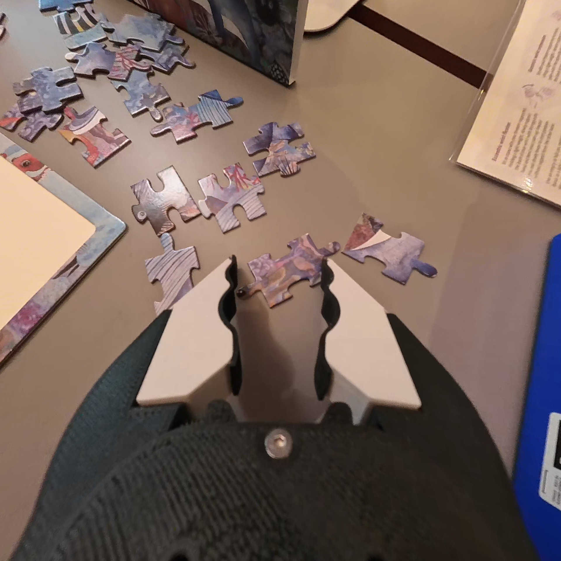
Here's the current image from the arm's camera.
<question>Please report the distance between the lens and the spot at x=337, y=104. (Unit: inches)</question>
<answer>7.5 in.</answer>
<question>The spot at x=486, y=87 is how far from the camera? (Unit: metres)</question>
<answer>0.191 m.</answer>
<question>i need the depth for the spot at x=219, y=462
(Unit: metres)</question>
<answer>0.047 m.</answer>
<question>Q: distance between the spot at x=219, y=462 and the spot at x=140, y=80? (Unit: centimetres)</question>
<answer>26.9 cm.</answer>
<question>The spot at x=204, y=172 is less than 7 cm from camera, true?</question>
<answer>No.</answer>
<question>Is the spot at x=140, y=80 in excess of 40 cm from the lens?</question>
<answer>No.</answer>
